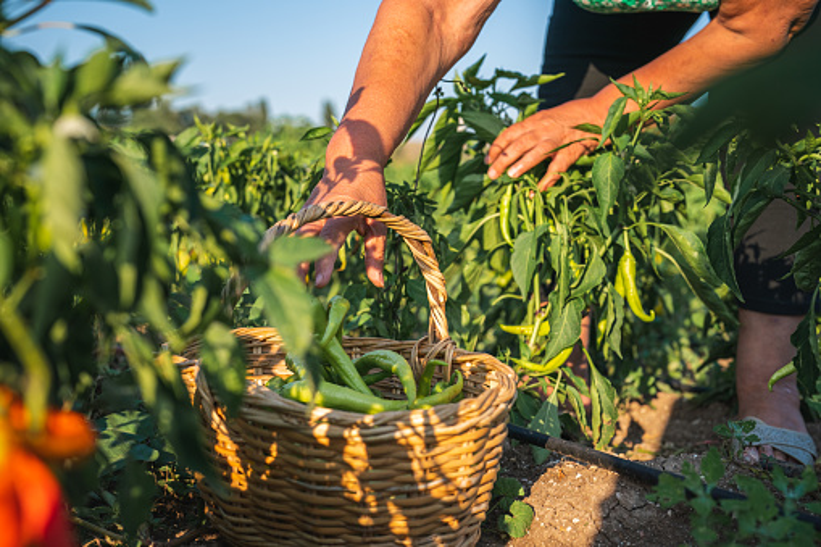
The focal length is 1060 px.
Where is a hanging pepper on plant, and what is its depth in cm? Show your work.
Position in the image: (629, 283)
Edge pixels: (625, 233), (642, 320)
Size in the image = √((642 − 625)² + (320 − 233)²) = 89 px
Real size ≈ 11.3 cm
Depth = focal length × real size / size in the image = 1060 × 11.3 / 89 = 134.6 cm
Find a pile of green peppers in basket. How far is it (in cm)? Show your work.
Position in the image: (357, 371)
Edge pixels: (286, 355), (460, 397)
Size in the image = √((460 − 286)² + (397 − 355)²) = 179 px
Real size ≈ 19.0 cm
Depth = focal length × real size / size in the image = 1060 × 19.0 / 179 = 112.5 cm
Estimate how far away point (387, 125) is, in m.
1.259
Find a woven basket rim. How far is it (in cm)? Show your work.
Position in the image: (347, 415)
Edge pixels: (195, 383), (515, 389)
Size in the image = √((515 − 195)² + (389 − 383)²) = 320 px
Real size ≈ 29.9 cm
Depth = focal length × real size / size in the image = 1060 × 29.9 / 320 = 99.0 cm
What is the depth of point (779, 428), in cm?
144.5
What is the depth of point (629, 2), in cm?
139.4
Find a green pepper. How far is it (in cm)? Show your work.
Position in the image: (339, 397)
Edge pixels: (281, 389), (407, 407)
Size in the image = √((407 − 281)² + (407 − 389)²) = 127 px
Real size ≈ 12.8 cm
Depth = focal length × real size / size in the image = 1060 × 12.8 / 127 = 106.8 cm
